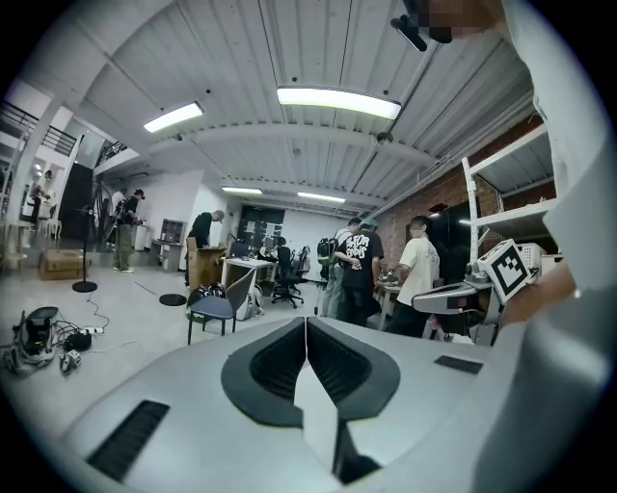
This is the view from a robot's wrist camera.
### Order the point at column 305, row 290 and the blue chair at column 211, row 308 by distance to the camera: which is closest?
Between the point at column 305, row 290 and the blue chair at column 211, row 308, the lens is nearest to the blue chair at column 211, row 308.

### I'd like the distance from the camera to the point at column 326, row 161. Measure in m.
In camera coordinates, the point at column 326, row 161 has a depth of 2.604 m.

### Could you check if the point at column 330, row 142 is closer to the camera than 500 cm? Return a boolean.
True

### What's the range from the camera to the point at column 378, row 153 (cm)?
In this image, the depth of the point at column 378, row 153 is roughly 206.9 cm.

